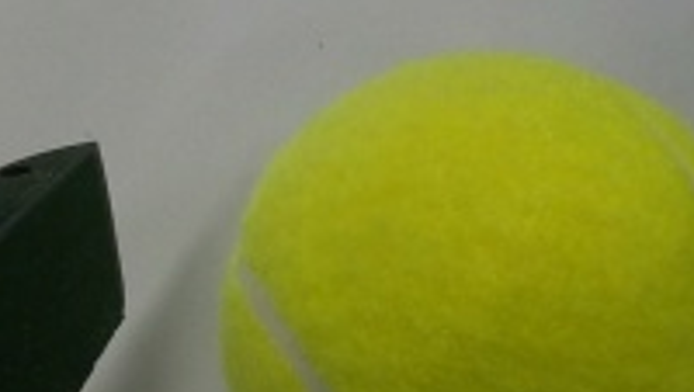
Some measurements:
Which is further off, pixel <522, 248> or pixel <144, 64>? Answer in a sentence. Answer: Comparing pixel <522, 248> with pixel <144, 64>, the object at greater depth is pixel <144, 64>.
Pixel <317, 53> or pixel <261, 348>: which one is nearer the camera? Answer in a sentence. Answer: Of pixel <317, 53> and pixel <261, 348>, the lower depth value goes to pixel <261, 348>.
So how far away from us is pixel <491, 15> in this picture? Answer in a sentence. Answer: Pixel <491, 15> sits 15.2cm from the camera.
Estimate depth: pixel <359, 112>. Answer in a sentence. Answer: Pixel <359, 112> lies at roughly 7.9cm from the camera.
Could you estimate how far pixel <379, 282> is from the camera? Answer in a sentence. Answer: Pixel <379, 282> has a depth from the camera of 6.7cm.
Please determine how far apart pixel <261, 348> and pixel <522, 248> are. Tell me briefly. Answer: Straight-line distance, pixel <261, 348> to pixel <522, 248>: 2.8cm.
